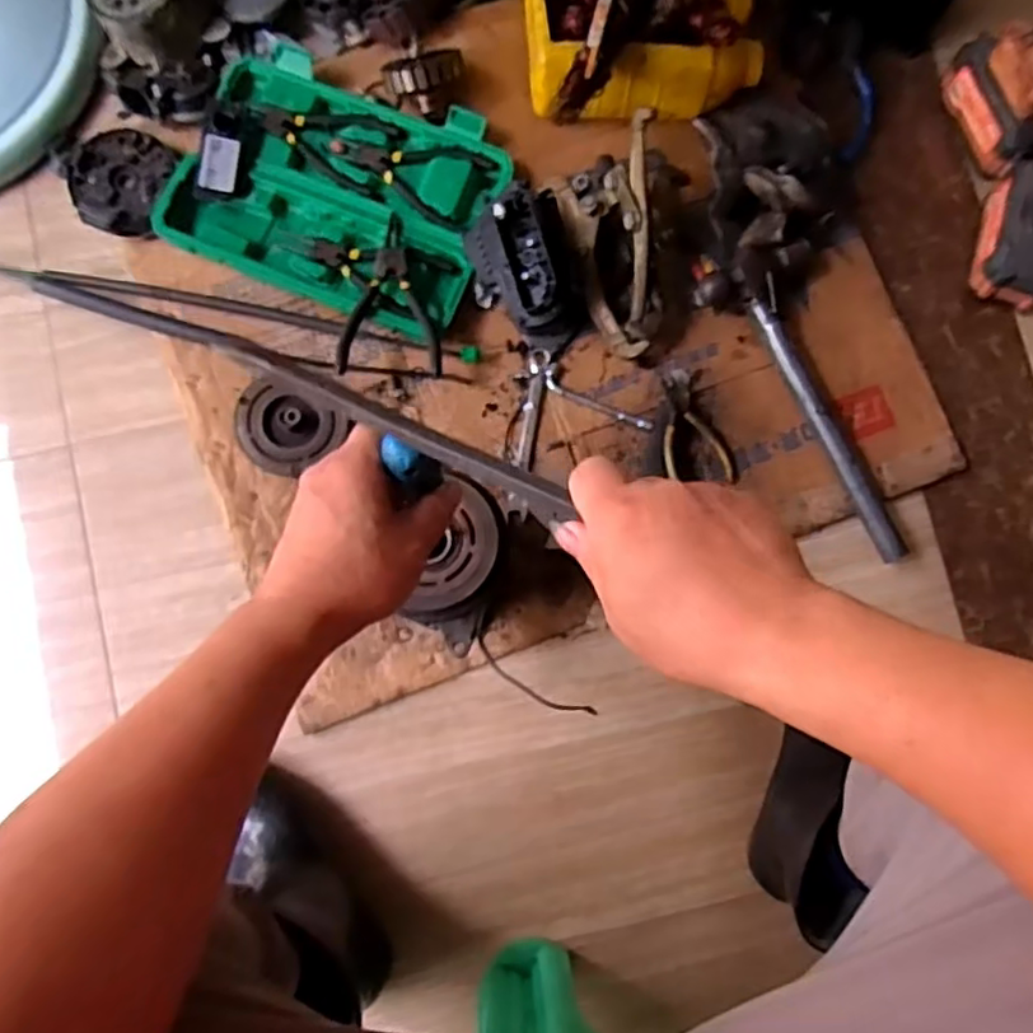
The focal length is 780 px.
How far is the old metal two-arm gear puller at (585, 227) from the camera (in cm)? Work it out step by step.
Opposite edges: (634, 115), (641, 359)
Physical span: about 22.9 cm
Apparent span = sqrt((641 - 634)^2 + (359 - 115)^2) = 244 px
Distance = focal length * physical span / apparent span = 780 * 22.9 / 244 = 73.2 cm
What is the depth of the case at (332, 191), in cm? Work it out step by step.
Opposite edges: (177, 166), (470, 283)
Physical span: about 30.8 cm
Apparent span = sqrt((470 - 177)^2 + (283 - 166)^2) = 315 px
Distance = focal length * physical span / apparent span = 780 * 30.8 / 315 = 76.3 cm
